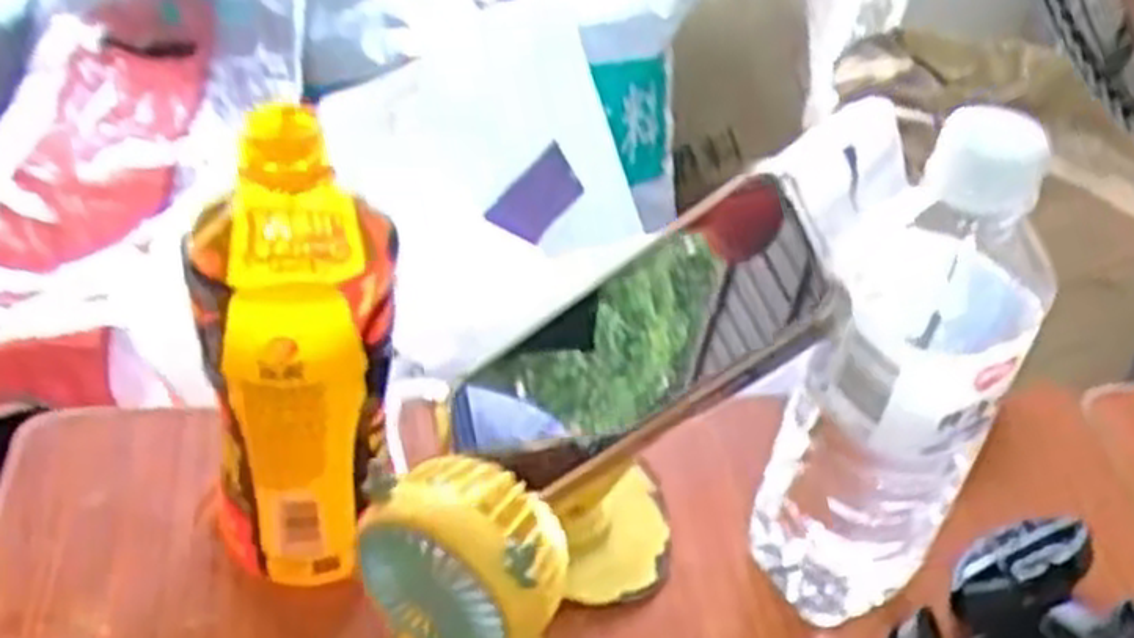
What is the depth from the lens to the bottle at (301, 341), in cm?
41.3
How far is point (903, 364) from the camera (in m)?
0.376
